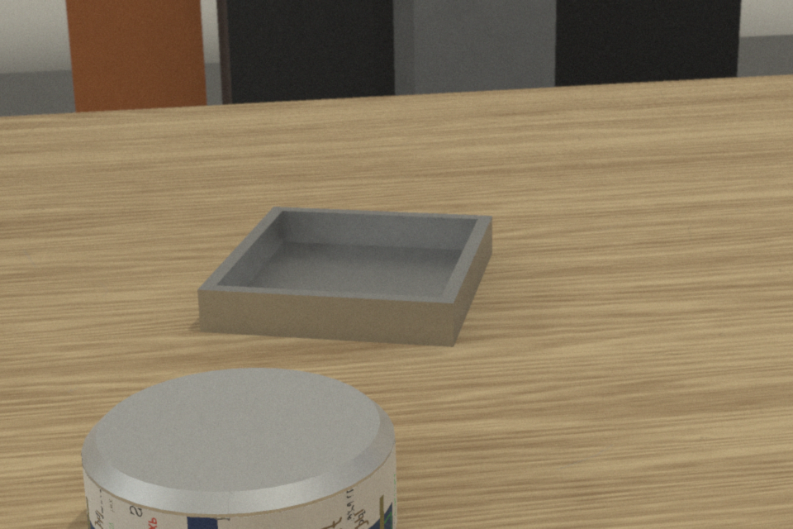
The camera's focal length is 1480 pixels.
(1) Which one is closer up, the can at [243, 455] or the tray at [350, 266]?
Solution: can
(2) Report the depth value at the surface at [404, 205]. (in mm) Just the number.
Solution: 708
(3) Kindly provide the distance between the surface at [291, 364] and the can at [243, 455]. (in mm) Just the number.
Solution: 145
(4) Is it more than 900 millimetres from the camera to the surface at [291, 364]? Write 1 for yes and 0 for no.
Solution: 0
(5) Distance of the surface at [128, 493] from the lens (mm)? Just the number.
Solution: 372
(6) Along the viewing direction, how far away is the surface at [471, 125] (mm)? Just the number.
Solution: 852
